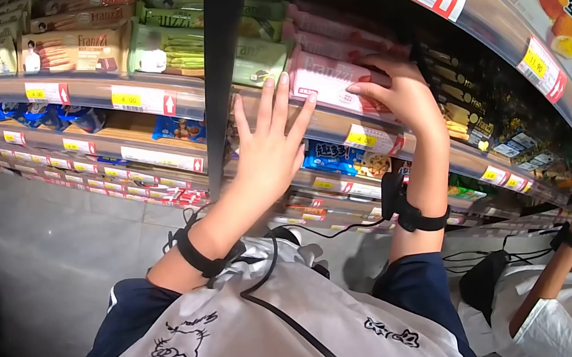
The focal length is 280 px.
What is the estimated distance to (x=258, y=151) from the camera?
327 mm

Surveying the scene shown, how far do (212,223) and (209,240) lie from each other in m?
0.022

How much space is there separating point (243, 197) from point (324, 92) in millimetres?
163

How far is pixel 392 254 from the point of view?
0.381 m

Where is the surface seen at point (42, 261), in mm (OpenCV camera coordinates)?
(-1462, 526, 1129)

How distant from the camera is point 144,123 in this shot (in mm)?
531

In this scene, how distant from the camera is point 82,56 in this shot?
25.7cm

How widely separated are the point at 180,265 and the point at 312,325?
18.3 centimetres

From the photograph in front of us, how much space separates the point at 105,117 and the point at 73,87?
21.5cm

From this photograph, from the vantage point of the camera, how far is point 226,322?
0.217m

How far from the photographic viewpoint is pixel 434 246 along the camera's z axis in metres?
0.340

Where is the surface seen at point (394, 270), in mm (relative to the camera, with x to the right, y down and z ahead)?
(154, 126, 348)

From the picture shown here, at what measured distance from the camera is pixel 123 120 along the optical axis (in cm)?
51.4

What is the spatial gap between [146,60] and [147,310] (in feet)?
0.970

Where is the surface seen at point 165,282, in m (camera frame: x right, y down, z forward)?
(-0.150, 0.135, 0.309)

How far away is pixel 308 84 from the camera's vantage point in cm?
32.2

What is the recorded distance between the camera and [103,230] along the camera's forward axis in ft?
3.845

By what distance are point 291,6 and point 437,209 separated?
33.2 centimetres
